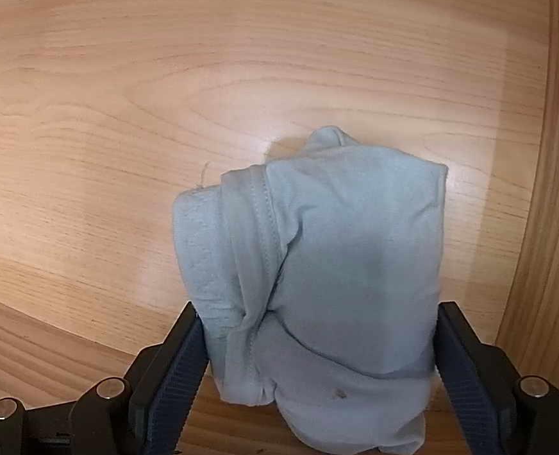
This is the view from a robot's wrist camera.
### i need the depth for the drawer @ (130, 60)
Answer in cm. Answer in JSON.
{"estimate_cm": 13}

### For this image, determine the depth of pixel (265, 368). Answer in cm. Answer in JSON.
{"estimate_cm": 9}

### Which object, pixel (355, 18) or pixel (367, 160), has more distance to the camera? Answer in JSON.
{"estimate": "pixel (355, 18)"}

